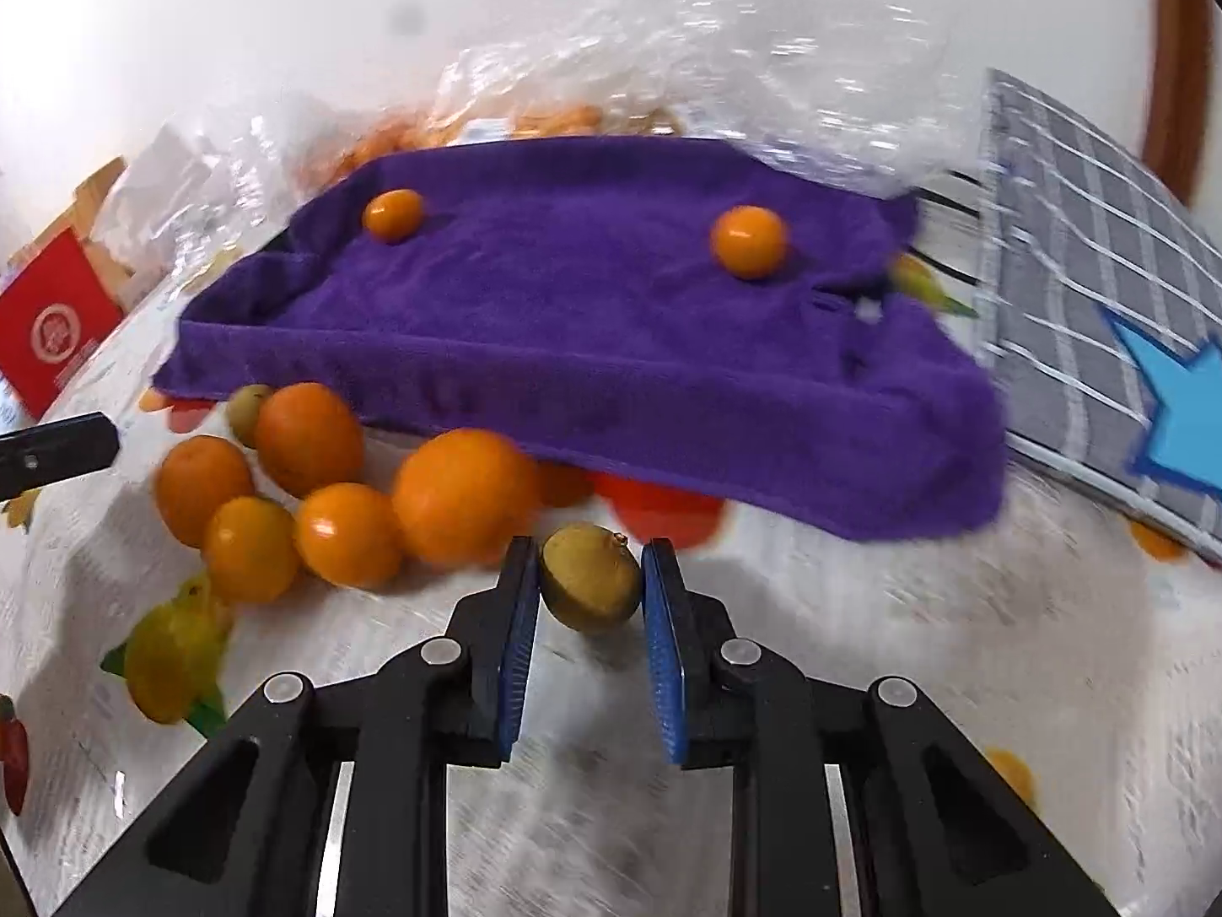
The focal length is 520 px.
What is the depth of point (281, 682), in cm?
6.3
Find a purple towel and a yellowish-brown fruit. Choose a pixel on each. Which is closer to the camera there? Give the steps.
Purple towel: pixel (559, 304), depth ≈ 22.0 cm
Yellowish-brown fruit: pixel (591, 575), depth ≈ 10.6 cm
Comparison: 10.6 < 22.0
Closer: yellowish-brown fruit
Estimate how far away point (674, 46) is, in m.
0.30
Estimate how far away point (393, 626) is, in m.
0.13
